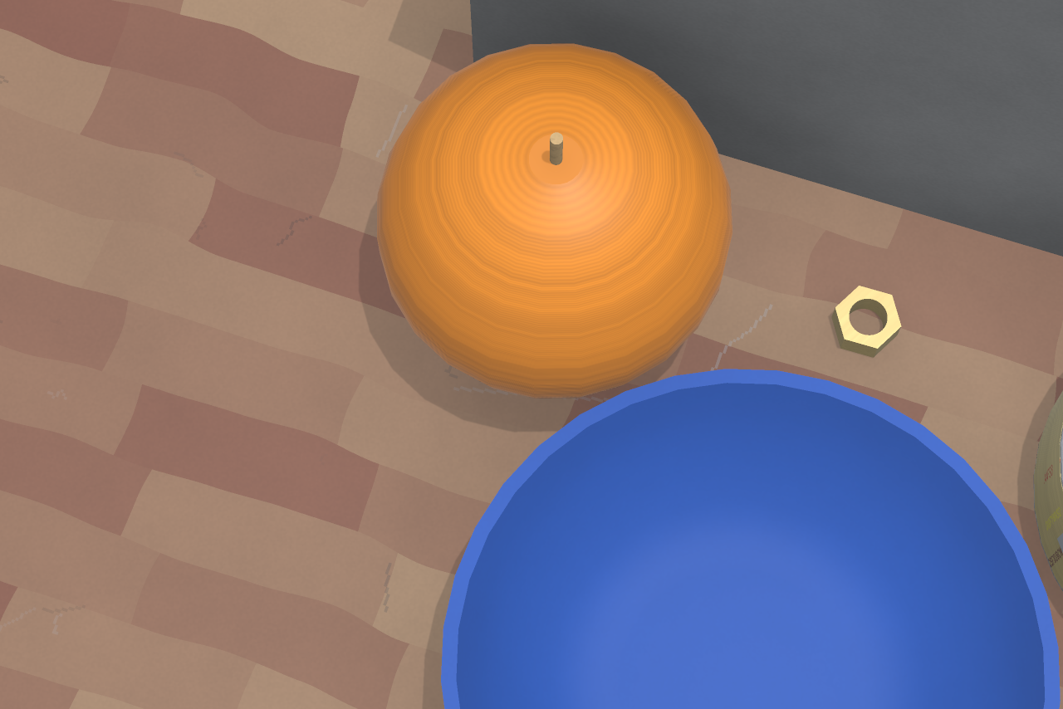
### If I'm looking through this camera, how far away is the nut seen at (873, 304)?
A. 0.875 m
B. 0.507 m
B

### If I'm looking through this camera, how far away is pixel (865, 167)?
A. 0.248 m
B. 0.504 m
C. 1.023 m
D. 0.122 m
B

### If I'm looking through this camera, how far away is pixel (103, 276)?
A. 1.125 m
B. 0.234 m
C. 0.513 m
C

